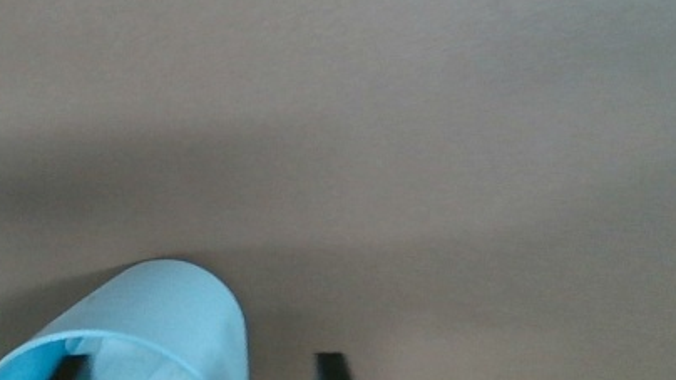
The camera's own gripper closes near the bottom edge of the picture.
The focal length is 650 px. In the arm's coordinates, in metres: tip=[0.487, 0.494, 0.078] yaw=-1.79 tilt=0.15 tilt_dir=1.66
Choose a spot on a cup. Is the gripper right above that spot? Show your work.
Cup: at (166, 307)
Spot straight below the gripper: (205, 374)
Gap right in the picture ≈ -0.016 m
Gap up in the picture ≈ 0.009 m
Picture right, in the arm's axes = (cos(yaw), sin(yaw)) = (cos(-1.79), sin(-1.79)) = (-0.217, -0.976)
Picture up, in the arm's axes = (-sin(yaw), cos(yaw)) = (0.976, -0.217)
Move = gap right * picture right + gap up * picture up = -0.016 * (-0.217, -0.976) + 0.009 * (0.976, -0.217) = (0.012, 0.014) m
New position = tip + move = (0.487, 0.494) + (0.012, 0.014) = (0.499, 0.508) m
Length of the move = sqrt(0.012^2 + 0.014^2) = 0.018 m
Lined up (within 0.02 m)? 0.018 < 0.02, so yes
